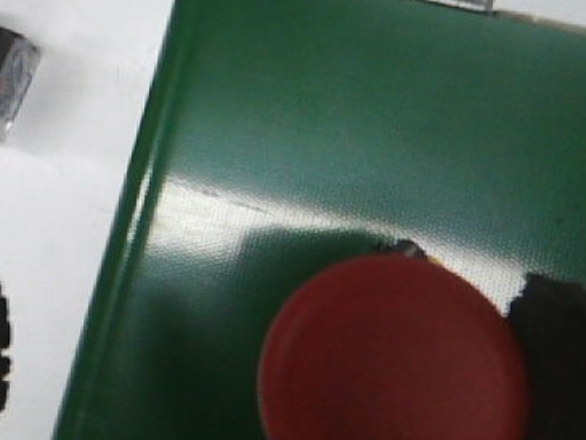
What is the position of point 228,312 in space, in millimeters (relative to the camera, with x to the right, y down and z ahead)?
(-16, 22, 192)

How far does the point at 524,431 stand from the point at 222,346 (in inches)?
3.40

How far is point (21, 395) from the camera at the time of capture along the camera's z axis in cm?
26.3

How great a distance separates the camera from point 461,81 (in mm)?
191

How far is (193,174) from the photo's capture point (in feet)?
0.636

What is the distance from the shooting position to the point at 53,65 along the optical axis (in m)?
0.267

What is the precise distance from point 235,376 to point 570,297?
0.105 metres

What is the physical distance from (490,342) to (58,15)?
0.204 m

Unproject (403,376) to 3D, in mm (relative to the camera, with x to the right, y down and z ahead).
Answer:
(17, 23, 123)

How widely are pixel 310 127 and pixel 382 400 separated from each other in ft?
0.284

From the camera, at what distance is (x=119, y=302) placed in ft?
0.637

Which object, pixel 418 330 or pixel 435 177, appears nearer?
pixel 418 330

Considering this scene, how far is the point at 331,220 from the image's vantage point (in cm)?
19.2

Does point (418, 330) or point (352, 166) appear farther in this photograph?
point (352, 166)

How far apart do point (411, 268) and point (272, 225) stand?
0.233 feet

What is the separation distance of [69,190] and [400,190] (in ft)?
0.412

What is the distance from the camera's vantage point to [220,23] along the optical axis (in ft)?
0.637

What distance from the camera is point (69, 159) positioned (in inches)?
10.45

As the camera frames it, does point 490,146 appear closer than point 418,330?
No

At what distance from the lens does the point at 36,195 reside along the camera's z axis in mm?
265

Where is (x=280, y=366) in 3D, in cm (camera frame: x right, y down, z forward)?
(-0.2, 2.3, 12.5)
